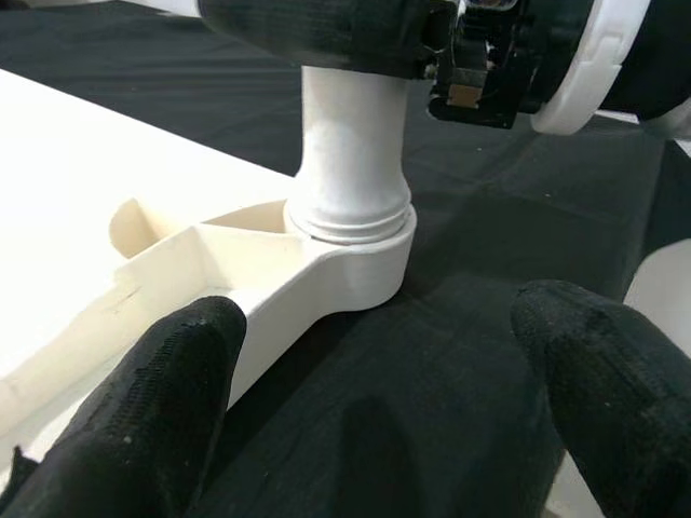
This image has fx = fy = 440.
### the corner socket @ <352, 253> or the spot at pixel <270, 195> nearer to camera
the corner socket @ <352, 253>

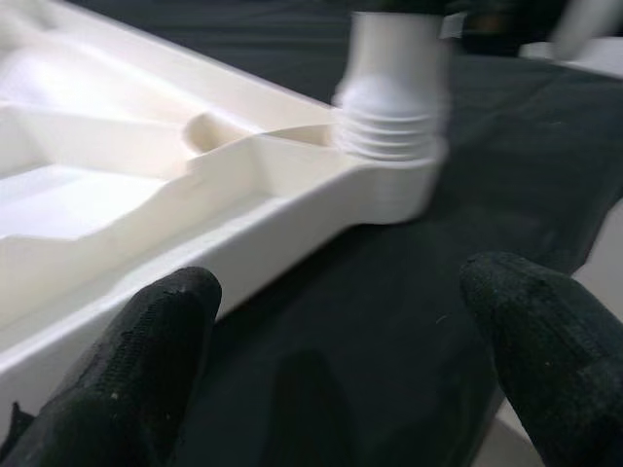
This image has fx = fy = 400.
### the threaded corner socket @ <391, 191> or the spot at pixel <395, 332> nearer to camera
the spot at pixel <395, 332>

